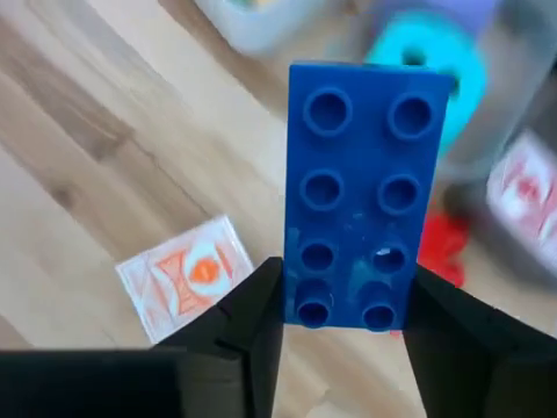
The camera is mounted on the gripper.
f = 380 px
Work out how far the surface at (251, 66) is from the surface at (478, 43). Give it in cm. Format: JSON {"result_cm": 21.3}
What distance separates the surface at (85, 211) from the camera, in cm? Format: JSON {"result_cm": 31.5}
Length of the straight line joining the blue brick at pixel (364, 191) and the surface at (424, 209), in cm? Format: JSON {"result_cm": 1.5}
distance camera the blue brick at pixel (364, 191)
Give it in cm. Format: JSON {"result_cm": 8.6}
